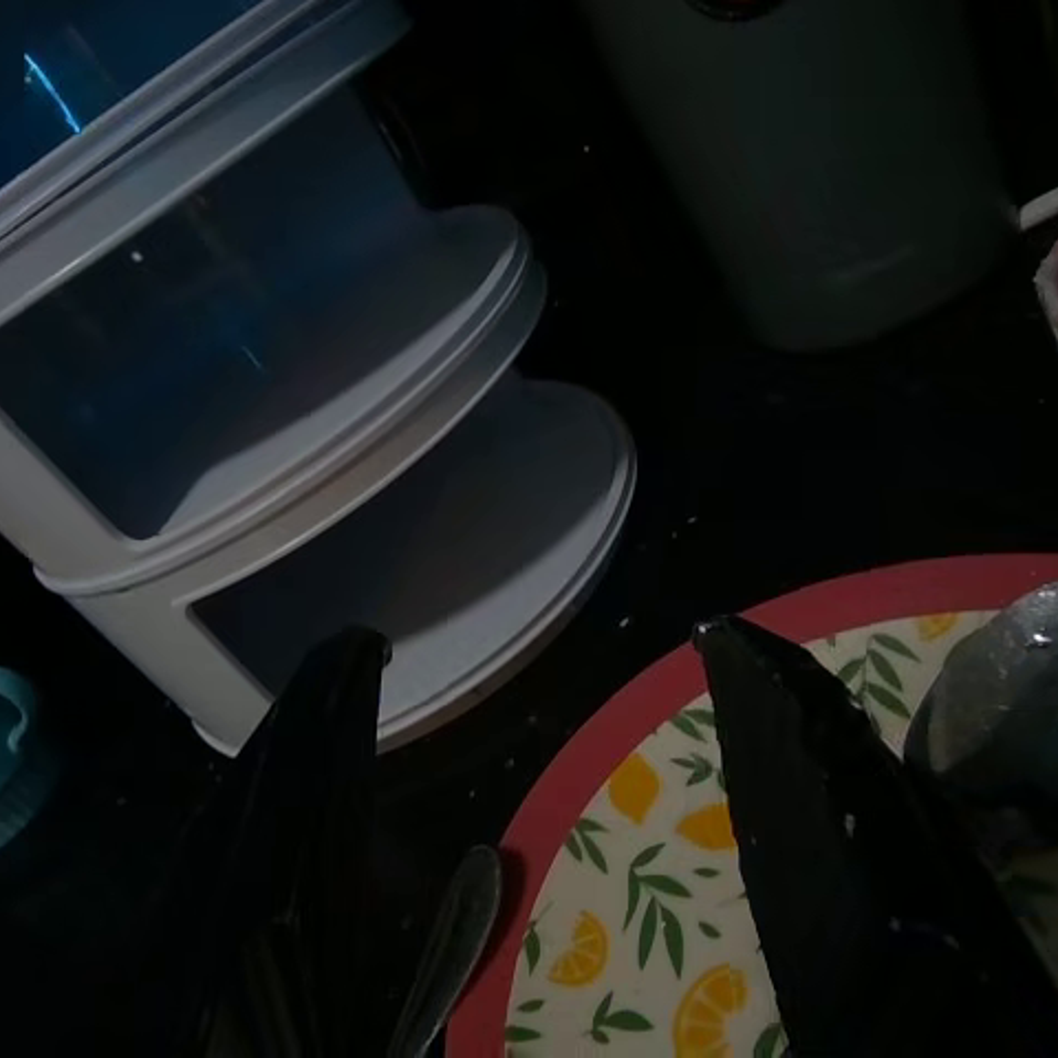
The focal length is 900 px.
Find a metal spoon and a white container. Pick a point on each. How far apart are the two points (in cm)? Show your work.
Metal spoon: at (1032, 721), depth ≈ 18.2 cm
White container: at (470, 560), depth ≈ 36.7 cm
Difference in the image plane ≈ 11.6 cm
Depth difference = 36.7 - 18.2 = 18.5 cm
Total distance = √(difference in the image plane² + depth difference²) = √(11.6² + 18.5²) = 21.8 cm
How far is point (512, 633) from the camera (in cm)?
32.4
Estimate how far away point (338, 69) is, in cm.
25.5
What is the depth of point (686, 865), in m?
0.223
